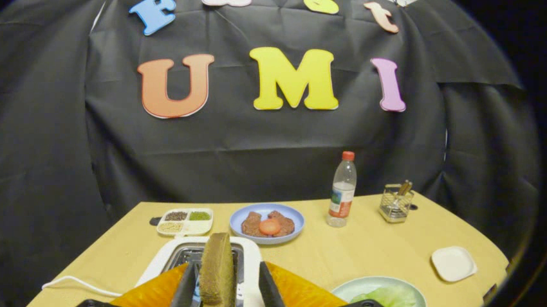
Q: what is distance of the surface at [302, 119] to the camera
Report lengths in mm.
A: 841 millimeters.
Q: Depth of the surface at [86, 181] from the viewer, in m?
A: 0.580 meters.
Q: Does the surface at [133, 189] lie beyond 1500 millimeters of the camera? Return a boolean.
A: False
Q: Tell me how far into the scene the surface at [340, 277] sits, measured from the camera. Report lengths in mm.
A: 323 millimeters.
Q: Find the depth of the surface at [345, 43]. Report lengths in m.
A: 0.818 meters.
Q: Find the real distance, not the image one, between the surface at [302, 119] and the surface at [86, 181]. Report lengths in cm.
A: 95.2 centimeters.
